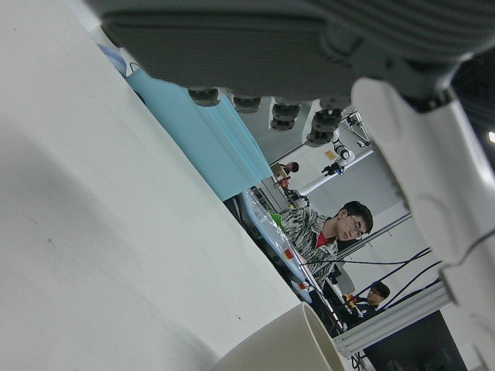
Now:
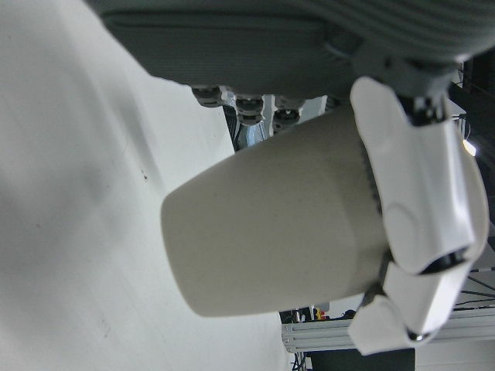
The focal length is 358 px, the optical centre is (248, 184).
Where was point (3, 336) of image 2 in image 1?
out of view
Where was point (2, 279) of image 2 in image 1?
out of view
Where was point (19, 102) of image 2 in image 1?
[201, 336]
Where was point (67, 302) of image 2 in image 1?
out of view
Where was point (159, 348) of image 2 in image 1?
out of view
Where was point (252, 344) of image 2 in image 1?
out of view
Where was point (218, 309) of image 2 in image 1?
out of view
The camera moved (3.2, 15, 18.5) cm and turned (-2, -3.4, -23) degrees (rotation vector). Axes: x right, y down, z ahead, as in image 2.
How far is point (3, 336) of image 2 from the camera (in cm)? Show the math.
Match in image 1: out of view, so can't triangulate
Estimated depth: about 14.4 cm
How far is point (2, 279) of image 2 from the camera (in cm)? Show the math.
Match in image 1: out of view, so can't triangulate
Estimated depth: about 14.7 cm
